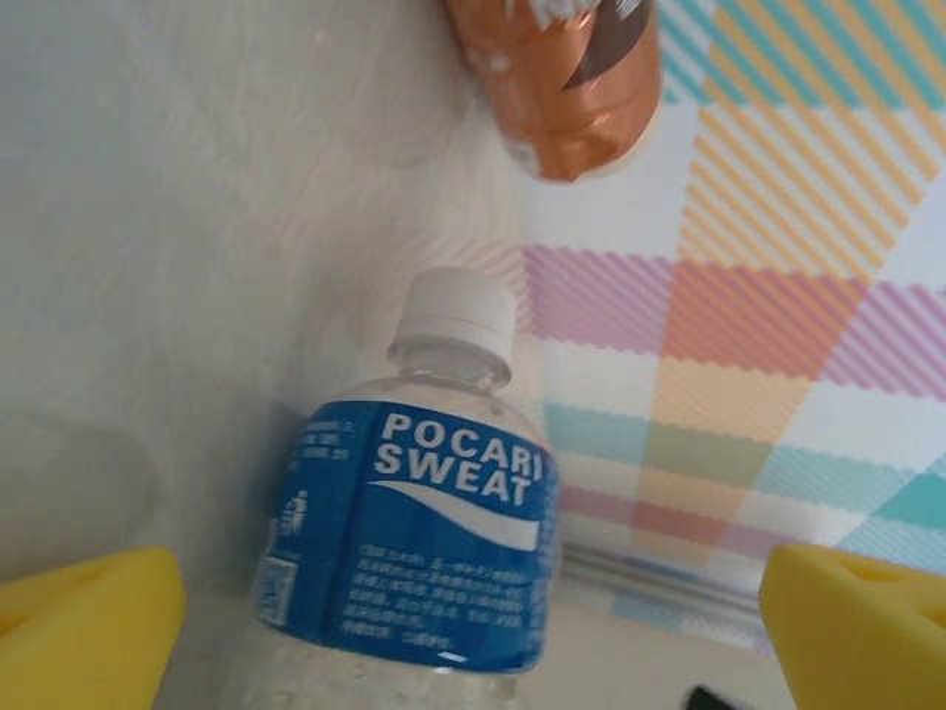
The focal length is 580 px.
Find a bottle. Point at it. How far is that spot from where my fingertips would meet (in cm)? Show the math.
Where the fingertips would meet: pixel (469, 576), depth ≈ 9.3 cm
Bottle: pixel (405, 570), depth ≈ 10.7 cm
Ahead = object depth − fingertip depth = 10.7 − 9.3 = 1.4 cm
Right of the fingertips ≈ -1.2 cm
Down from the fingertips ≈ 0.4 cm
Distance = √(ahead² + right² + down²) = √(1.4² + (-1.2)² + 0.4²) = 1.9 cm
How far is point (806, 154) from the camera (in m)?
0.224
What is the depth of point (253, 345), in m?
0.122
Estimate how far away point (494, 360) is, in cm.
14.9
